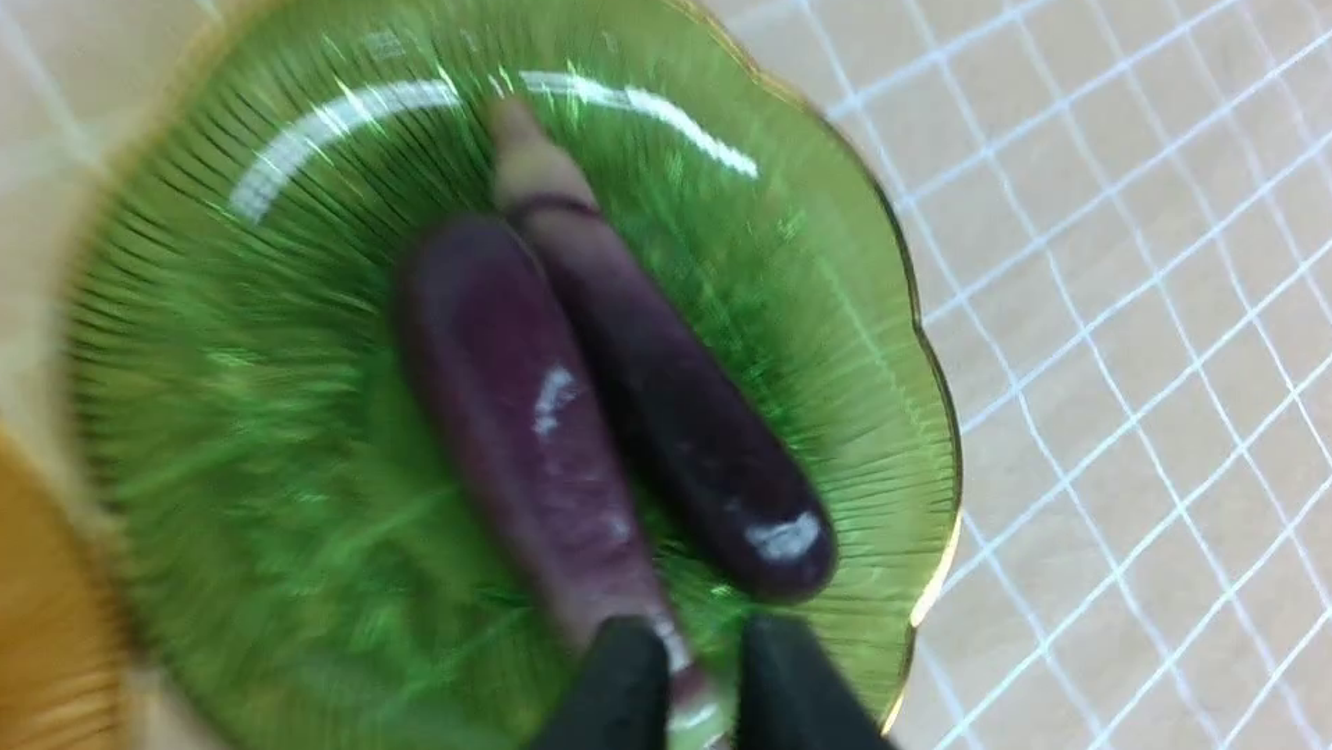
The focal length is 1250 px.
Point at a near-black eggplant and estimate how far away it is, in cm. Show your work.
Position in the image: (688, 395)
Opposite edges: (494, 140), (813, 596)
Span in the image = sqrt((813 - 494)^2 + (596 - 140)^2) = 557 px
True span ≈ 15.2 cm
Depth = focal length * true span / span in the image = 1250 * 15.2 / 557 = 34.1 cm
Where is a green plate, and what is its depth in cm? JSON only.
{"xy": [271, 686], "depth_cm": 29.7}
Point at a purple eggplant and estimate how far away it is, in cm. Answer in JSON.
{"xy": [535, 436], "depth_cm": 30.7}
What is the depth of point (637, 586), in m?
0.32
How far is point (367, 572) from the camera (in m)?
0.33
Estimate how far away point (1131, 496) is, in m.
0.49
